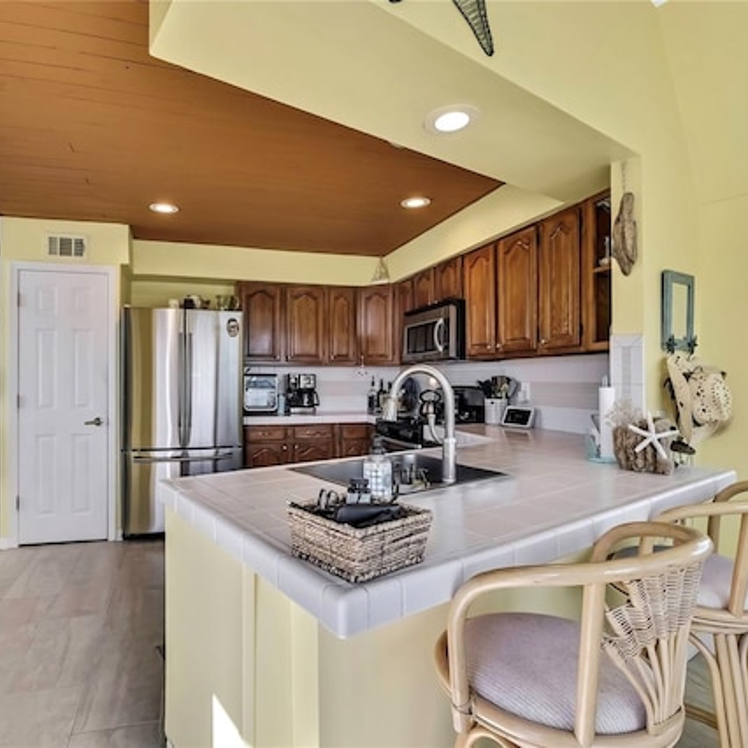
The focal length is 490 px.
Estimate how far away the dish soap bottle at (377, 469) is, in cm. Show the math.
Endpoints: (377, 437), (377, 500)
True size ≈ 14.7 cm
Apparent size = 500 - 437 = 63 px
Depth = focal length · true size / apparent size = 490 · 14.7 / 63 = 114.3 cm
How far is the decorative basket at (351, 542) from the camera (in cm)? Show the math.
Endpoints: (289, 535), (429, 536)
True size ≈ 24.8 cm
Apparent size = √((429 - 289)² + (536 - 535)²) = 140 px
Depth = focal length · true size / apparent size = 490 · 24.8 / 140 = 86.8 cm
